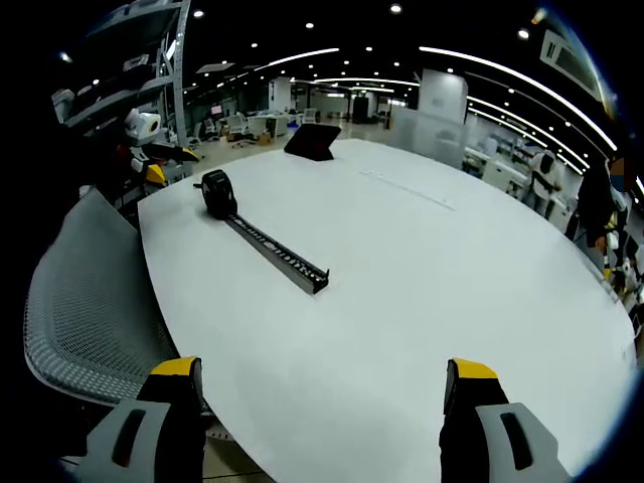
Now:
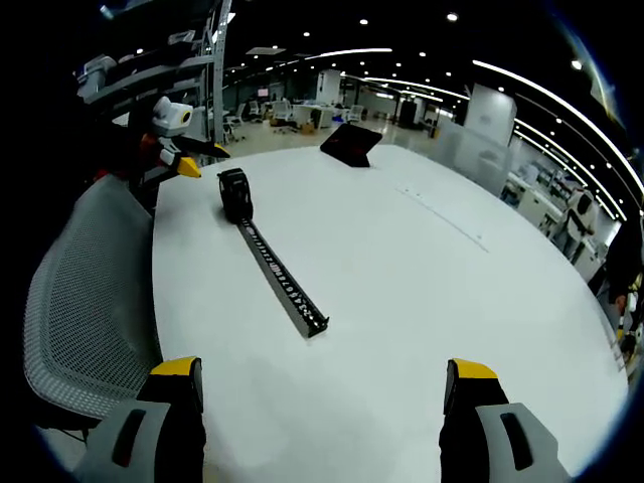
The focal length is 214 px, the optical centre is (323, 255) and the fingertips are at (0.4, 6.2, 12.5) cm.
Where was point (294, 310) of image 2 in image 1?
[294, 274]
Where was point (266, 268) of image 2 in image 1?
[260, 247]
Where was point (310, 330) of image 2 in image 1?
[314, 287]
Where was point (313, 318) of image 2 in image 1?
[314, 275]
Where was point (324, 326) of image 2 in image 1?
[325, 280]
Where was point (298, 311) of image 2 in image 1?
[299, 273]
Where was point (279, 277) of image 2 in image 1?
[275, 251]
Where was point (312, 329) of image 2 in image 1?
[315, 285]
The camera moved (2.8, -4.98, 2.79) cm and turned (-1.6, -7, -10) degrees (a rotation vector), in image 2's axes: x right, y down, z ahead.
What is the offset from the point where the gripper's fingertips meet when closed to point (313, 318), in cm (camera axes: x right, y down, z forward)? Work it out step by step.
Same point in image 1: (314, 275)
Lens distortion: small
With the camera's turn undone = (314, 275) rotated by (1.6, 7, 10) degrees = (337, 269)
Shift in y = 269 - 318 = -49 px
Pixels from centre = 269 - 255 = 14 px
Depth = (focal length * move down - pixels from centre * move ahead) / shift = (214 * (-4.98) - 14 * 2.79) / (-49) = (-1065.72 - 39.06) / (-49) = -1104.78 / (-49) = 22.5 cm
Right of the camera ≈ -1.1 cm
Down from the camera ≈ 6.8 cm
Offset = (right, down, depth) - fingertips = (-1.1, 6.8, 22.5) - (0.4, 6.2, 12.5) = (-1.5, 0.6, 10.0) cm
Between the fingers? no
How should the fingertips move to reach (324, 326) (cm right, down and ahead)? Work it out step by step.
Same point in image 1: (325, 280)
Lens distortion: small
With the camera's turn undone = (325, 280) rotated by (1.6, 7, 10) degrees = (347, 276)
Shift in y = 276 - 326 = -50 px
Pixels from centre = 276 - 255 = 21 px
Depth = (focal length * move down - pixels from centre * move ahead) / shift = (214 * (-4.98) - 21 * 2.79) / (-50) = (-1065.72 - 58.59) / (-50) = -1124.31 / (-50) = 22.5 cm
Right of the camera ≈ 0.0 cm
Down from the camera ≈ 7.7 cm
Offset = (right, down, depth) - fingertips = (0.0, 7.7, 22.5) - (0.4, 6.2, 12.5) = (-0.4, 1.5, 10.0) cm
Between the fingers? no
